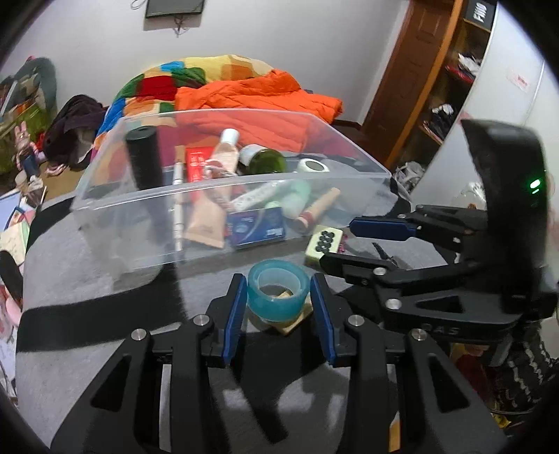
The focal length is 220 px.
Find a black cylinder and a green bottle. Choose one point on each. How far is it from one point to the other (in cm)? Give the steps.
Black cylinder: pixel (142, 145), depth ≈ 11.2 cm
Green bottle: pixel (257, 160), depth ≈ 19.7 cm
Gap across the image ≈ 6.9 cm
Depth gap = 19.7 - 11.2 = 8.5 cm
Straight-line distance = √(gap across the image² + depth gap²) = √(6.9² + 8.5²) = 10.9 cm
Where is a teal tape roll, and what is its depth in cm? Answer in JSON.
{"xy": [282, 273], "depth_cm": 13.6}
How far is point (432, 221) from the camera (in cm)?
14.1
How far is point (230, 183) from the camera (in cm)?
12.1
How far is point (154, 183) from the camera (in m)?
0.138
